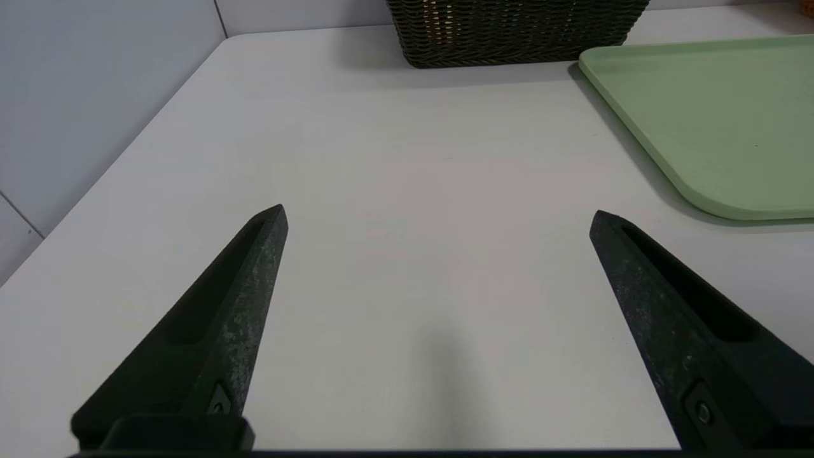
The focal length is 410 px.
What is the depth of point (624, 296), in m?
0.105
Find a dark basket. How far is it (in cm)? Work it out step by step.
Position in the image: (515, 32)
Edges: (397, 34), (627, 34)
Size in the image = 627 − 397 = 230 px
True size ≈ 23.9 cm
Depth = focal length × true size ÷ size in the image = 410 × 23.9 ÷ 230 = 42.6 cm
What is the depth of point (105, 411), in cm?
6.1
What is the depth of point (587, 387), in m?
0.180
